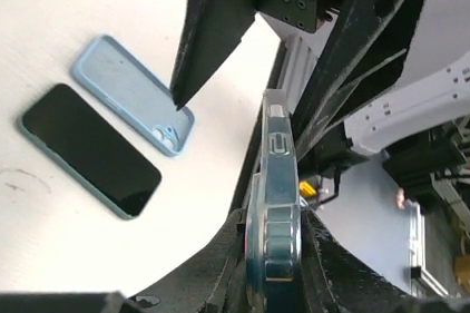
Q1. What's the physical length of the light blue case near [107, 70]?
A1. about 16.1 cm

Q2. Could you estimate how far the light blue case near [107, 70] is from the camera?
A2. about 49.5 cm

Q3. Can you estimate how long the phone near [60, 124] is?
A3. about 14.9 cm

